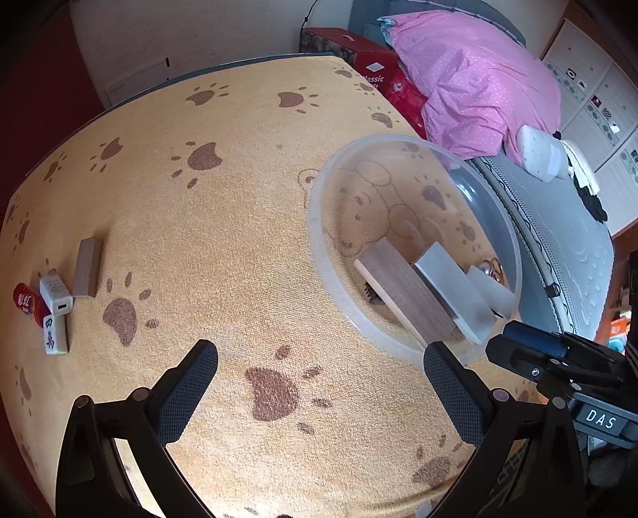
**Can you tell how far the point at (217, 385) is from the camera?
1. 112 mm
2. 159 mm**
2

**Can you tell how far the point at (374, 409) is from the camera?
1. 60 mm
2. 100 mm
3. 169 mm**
3

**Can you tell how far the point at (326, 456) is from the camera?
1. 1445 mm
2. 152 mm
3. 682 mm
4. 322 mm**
2

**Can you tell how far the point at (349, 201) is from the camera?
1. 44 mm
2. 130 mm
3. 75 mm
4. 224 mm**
4

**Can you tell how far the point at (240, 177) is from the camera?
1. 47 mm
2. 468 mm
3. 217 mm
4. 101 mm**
3

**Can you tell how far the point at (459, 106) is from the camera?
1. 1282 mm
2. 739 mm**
2

